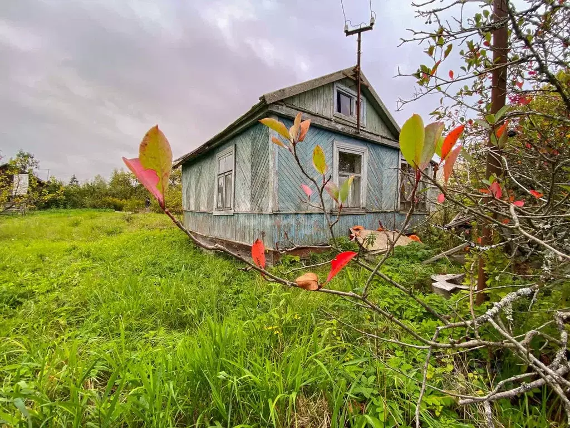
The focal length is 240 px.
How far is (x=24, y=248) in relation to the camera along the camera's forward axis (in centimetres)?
591

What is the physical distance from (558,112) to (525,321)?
85.4 inches

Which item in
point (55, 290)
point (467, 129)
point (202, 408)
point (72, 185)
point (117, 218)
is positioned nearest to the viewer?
point (202, 408)

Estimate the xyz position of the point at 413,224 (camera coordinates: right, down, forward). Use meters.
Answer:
(3.80, 0.32, 7.06)

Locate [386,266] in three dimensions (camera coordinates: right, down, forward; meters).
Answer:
(1.51, 0.78, 3.57)

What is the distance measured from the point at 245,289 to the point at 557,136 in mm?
3352

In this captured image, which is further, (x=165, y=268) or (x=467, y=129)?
(x=165, y=268)

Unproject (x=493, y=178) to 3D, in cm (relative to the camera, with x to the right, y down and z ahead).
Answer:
(126, -21, 144)

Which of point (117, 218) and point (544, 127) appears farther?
point (117, 218)

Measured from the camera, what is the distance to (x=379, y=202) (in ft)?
20.2

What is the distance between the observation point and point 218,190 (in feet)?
20.6

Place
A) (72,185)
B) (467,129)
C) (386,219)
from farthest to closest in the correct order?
(72,185) > (386,219) > (467,129)

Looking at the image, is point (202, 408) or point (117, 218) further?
point (117, 218)

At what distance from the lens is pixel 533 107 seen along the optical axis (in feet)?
7.34

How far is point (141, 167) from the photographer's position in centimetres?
56

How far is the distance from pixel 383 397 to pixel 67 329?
2.96m

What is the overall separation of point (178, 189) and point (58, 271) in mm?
14530

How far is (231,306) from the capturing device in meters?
2.79

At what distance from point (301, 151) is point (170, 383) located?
402cm

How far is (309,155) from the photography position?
4.80 meters

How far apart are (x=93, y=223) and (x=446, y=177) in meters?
13.7

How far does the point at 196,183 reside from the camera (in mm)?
7863

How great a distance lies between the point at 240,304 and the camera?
2.76 metres
